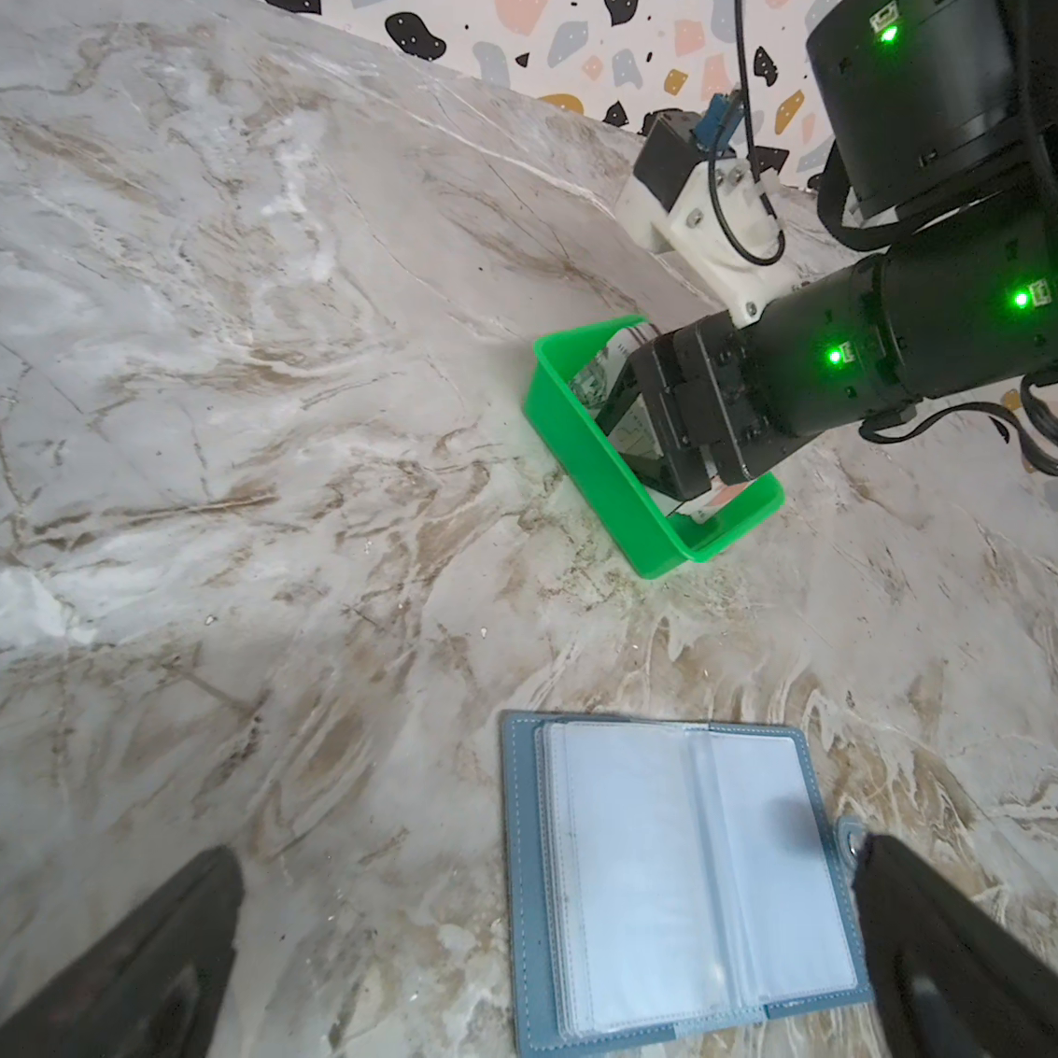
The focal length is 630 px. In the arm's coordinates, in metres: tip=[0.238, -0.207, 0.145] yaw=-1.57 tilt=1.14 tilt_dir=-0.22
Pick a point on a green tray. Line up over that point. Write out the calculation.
Green tray: pixel (658, 542)
Spot straight below the gripper: (353, 942)
Offset right in the image: about 0.111 m
Offset up in the image: about 0.152 m
Image right, in the arm's axes = (cos(yaw), sin(yaw)) = (cos(-1.57), sin(-1.57)) = (0.001, -1.000)
Image up, in the arm's axes = (-sin(yaw), cos(yaw)) = (1.000, 0.001)
Move = offset right * image right + offset up * image up = 0.111 * (0.001, -1.000) + 0.152 * (1.000, 0.001) = (0.152, -0.111) m
Goal = tip + move = (0.238, -0.207) + (0.152, -0.111) = (0.390, -0.318) m
Distance to move = sqrt(0.152^2 + (-0.111)^2) = 0.188 m
Lined up to begin with (within 0.02 m)? 0.188 >= 0.02, so no
